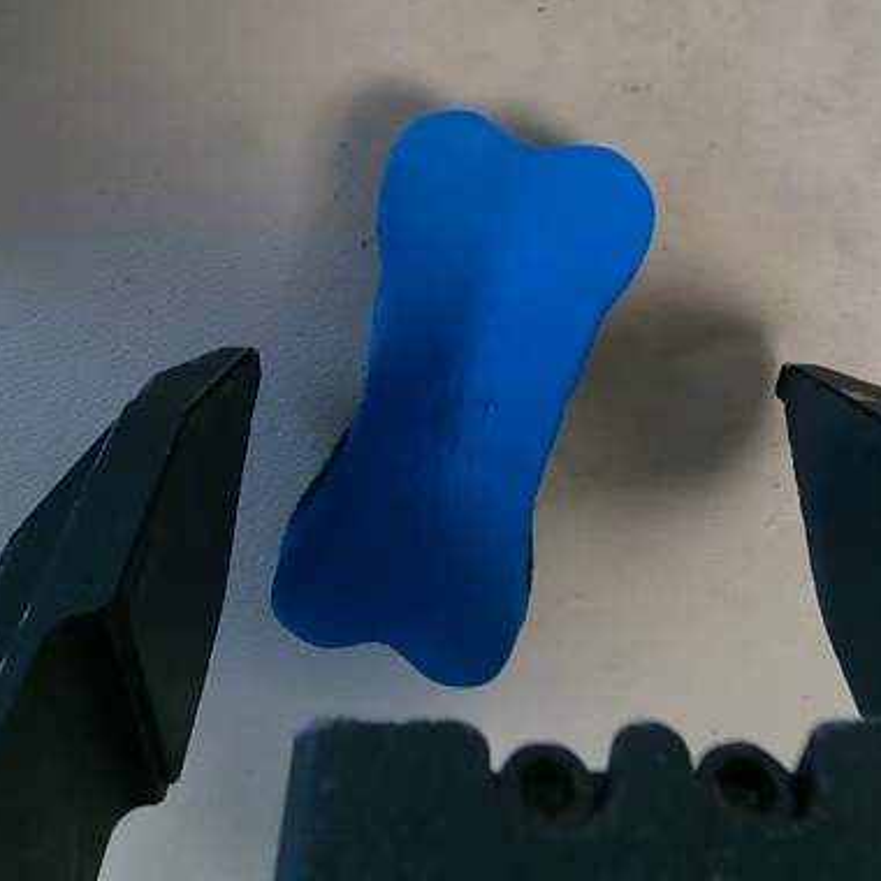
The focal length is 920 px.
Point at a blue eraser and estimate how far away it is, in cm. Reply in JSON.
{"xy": [513, 244], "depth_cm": 11.4}
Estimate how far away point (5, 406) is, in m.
0.14
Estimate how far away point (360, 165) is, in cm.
13.8
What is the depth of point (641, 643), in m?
0.15
